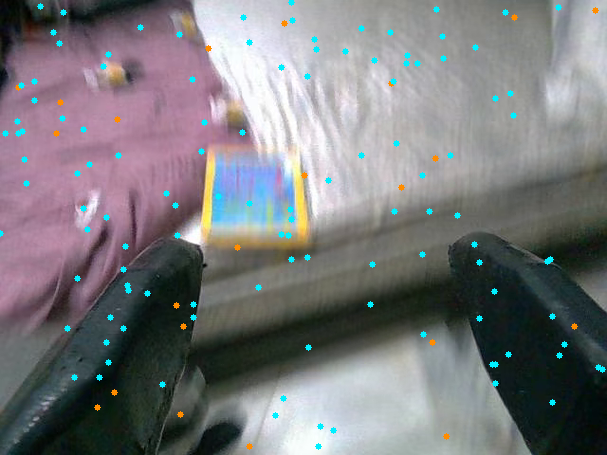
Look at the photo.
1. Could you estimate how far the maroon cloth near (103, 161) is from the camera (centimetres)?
69.4 centimeters.
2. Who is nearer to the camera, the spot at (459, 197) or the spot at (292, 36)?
The spot at (459, 197) is closer to the camera.
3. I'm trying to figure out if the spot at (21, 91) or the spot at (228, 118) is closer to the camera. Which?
The spot at (228, 118) is in front.
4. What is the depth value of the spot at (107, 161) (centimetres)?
The spot at (107, 161) sits about 69.1 centimeters away.
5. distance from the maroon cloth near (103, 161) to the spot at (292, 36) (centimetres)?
Approximately 59.8 centimeters.
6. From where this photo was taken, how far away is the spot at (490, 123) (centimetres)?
It's about 71.6 centimeters away.
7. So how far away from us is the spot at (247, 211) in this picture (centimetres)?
Somewhere near 59.1 centimeters.
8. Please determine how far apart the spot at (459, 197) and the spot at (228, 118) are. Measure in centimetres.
Around 45.2 centimeters.
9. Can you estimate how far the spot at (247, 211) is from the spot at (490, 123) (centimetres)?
Best guess: 48.9 centimeters.
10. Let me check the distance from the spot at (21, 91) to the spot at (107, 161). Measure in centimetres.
Looks like 41.0 centimeters.
